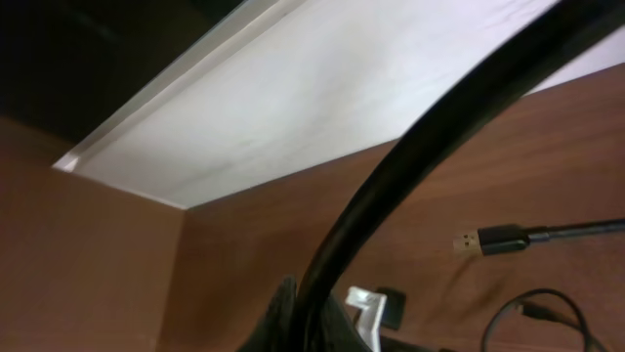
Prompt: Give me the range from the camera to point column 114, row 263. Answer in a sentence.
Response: Point column 114, row 263 sits 91 centimeters from the camera.

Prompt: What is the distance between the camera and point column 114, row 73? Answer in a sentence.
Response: From the lens, point column 114, row 73 is about 98 centimeters away.

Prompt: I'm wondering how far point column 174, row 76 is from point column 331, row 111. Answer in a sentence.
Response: The segment joining point column 331, row 111 and point column 174, row 76 has a length of 30 centimeters.

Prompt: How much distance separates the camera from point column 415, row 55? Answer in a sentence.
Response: Point column 415, row 55 has a depth from the camera of 48 centimeters.

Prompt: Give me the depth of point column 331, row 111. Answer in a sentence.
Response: The camera is separated from point column 331, row 111 by 62 centimeters.

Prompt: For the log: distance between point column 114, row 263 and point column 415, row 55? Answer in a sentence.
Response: Going straight from point column 114, row 263 to point column 415, row 55 covers 95 centimeters.

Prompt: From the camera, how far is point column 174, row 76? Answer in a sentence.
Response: Point column 174, row 76 is at a depth of 57 centimeters.

